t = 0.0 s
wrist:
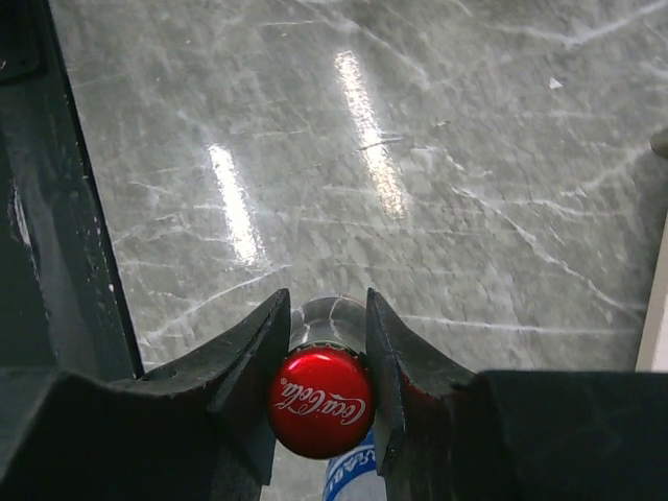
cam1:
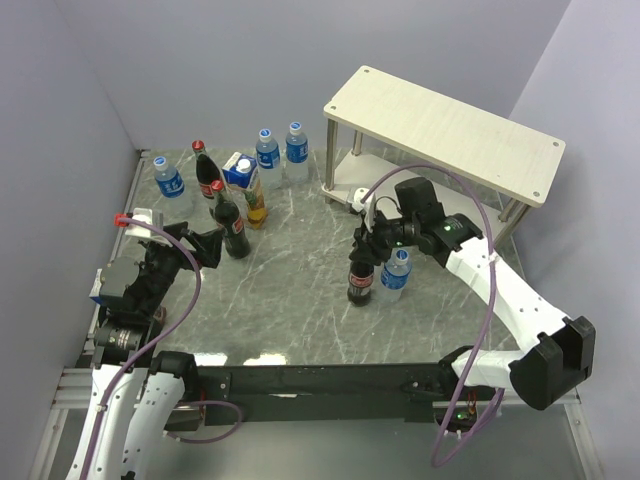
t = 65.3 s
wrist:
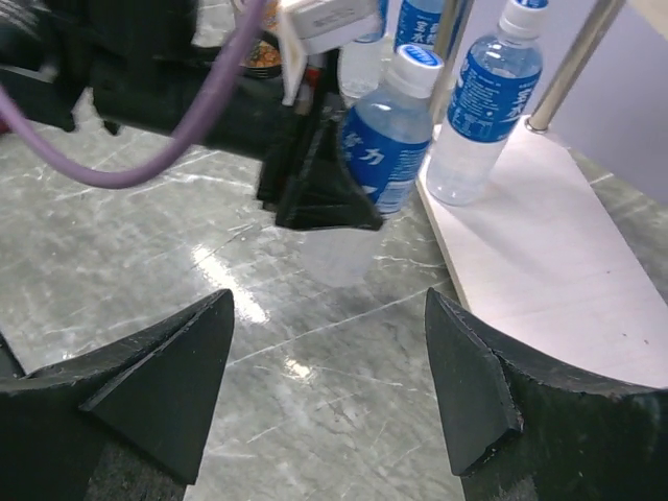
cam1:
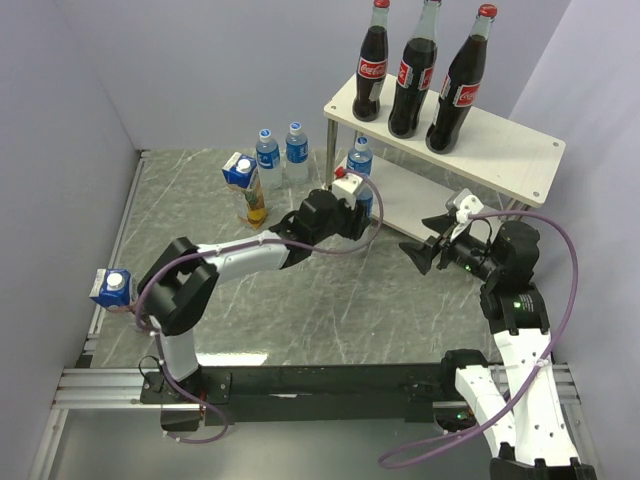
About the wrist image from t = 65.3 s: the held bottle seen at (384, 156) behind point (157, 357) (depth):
18 centimeters
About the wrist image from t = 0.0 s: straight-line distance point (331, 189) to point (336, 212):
2 centimeters
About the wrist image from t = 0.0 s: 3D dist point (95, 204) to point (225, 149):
13 centimeters
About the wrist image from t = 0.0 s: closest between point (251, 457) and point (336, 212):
Point (251, 457)
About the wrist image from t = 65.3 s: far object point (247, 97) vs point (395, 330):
Point (395, 330)
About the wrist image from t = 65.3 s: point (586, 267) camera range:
42 centimeters
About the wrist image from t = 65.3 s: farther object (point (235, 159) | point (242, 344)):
Point (235, 159)
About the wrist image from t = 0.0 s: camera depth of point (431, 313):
34 centimeters
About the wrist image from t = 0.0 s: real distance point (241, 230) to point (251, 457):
32 centimeters
